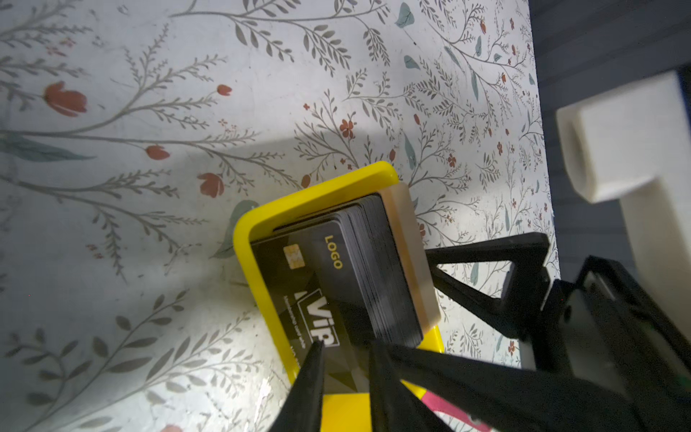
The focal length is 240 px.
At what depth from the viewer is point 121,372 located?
0.097 metres

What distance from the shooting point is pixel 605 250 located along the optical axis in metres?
0.451

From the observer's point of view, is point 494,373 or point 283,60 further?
point 283,60

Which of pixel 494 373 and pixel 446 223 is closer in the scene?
pixel 494 373

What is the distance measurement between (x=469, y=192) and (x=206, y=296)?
10.52 inches

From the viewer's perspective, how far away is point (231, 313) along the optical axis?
0.402ft

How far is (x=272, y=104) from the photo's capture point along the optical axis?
0.141 meters

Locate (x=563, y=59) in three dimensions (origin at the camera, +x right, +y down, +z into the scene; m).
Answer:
(0.408, -0.275, 0.454)

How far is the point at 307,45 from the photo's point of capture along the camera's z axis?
158mm

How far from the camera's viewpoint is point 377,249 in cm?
12.0

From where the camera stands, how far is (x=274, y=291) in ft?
0.390

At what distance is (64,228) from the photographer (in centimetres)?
9.0

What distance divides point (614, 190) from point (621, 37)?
0.554m

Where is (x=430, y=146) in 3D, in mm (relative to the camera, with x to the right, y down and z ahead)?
(82, -63, 234)

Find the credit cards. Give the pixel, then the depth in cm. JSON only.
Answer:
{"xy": [377, 269], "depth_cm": 11.9}

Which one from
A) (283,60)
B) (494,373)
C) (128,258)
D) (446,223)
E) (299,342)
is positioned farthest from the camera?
(446,223)

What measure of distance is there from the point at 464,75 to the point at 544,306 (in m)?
0.245

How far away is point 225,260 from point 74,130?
0.074 meters

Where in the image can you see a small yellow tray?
(317, 194)
